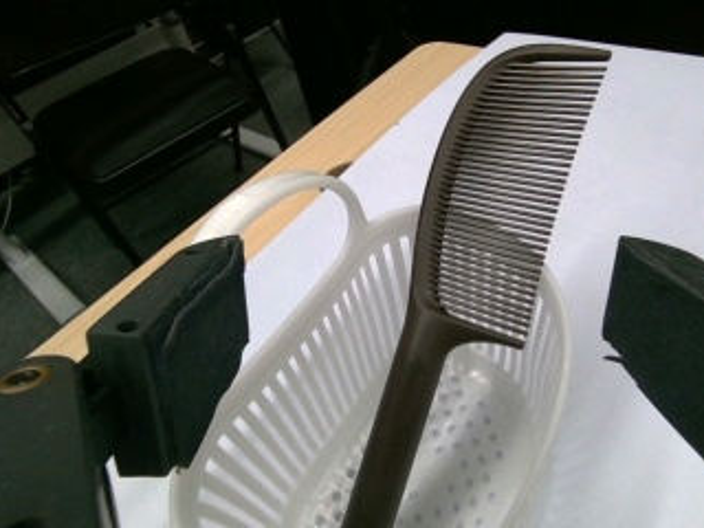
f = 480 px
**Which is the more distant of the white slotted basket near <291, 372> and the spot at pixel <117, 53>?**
the spot at pixel <117, 53>

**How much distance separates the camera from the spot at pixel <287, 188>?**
14.2 cm

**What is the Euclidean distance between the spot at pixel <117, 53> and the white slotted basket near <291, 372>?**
151.2 cm

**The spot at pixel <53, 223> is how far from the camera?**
159.1 cm

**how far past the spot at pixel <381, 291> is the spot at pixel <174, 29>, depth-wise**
126.3 cm

